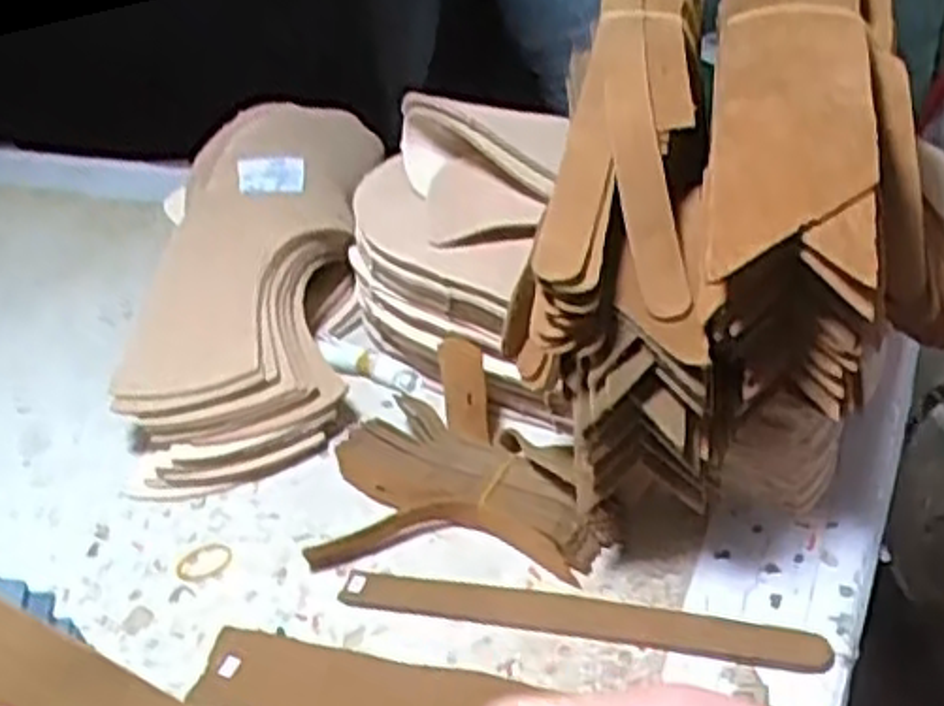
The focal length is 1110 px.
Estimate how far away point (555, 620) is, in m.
0.432
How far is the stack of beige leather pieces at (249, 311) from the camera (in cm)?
58.7
